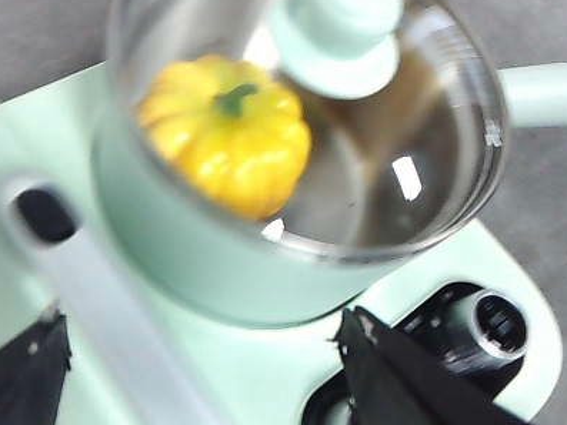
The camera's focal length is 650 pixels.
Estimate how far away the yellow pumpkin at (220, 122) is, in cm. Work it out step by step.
Actual span ≈ 7.8 cm
Opposite edges: (157, 74), (298, 181)
Span in pixels = √((298 − 157)² + (181 − 74)²) = 177 px
Depth = focal length × actual span ÷ span in pixels = 650 × 7.8 ÷ 177 = 28.6 cm
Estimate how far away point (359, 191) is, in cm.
32.4
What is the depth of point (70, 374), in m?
0.23
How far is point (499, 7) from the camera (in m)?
0.52
